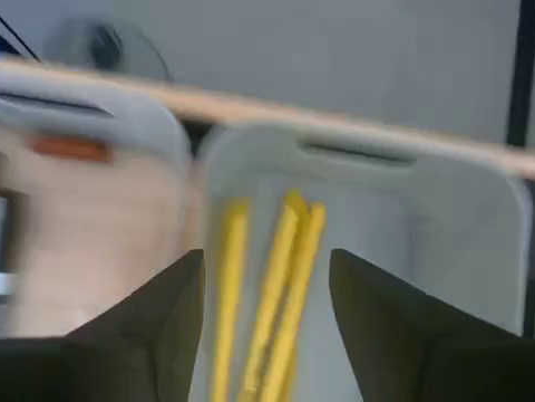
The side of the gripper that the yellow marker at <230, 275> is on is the left.
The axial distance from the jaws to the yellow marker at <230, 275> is 8.9 centimeters.
